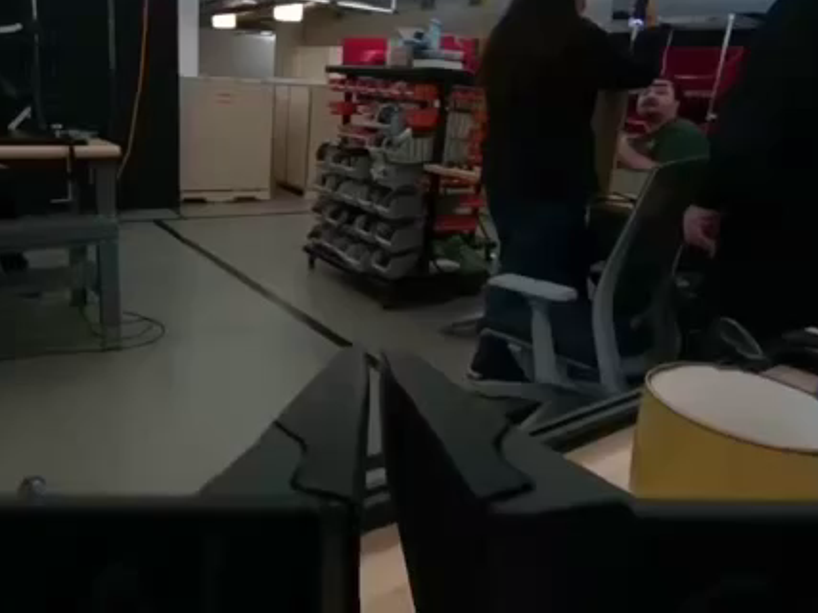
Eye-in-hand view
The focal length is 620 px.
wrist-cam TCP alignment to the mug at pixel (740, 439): 0.179 m right and 0.112 m down
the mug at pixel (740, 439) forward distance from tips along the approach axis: 0.143 m
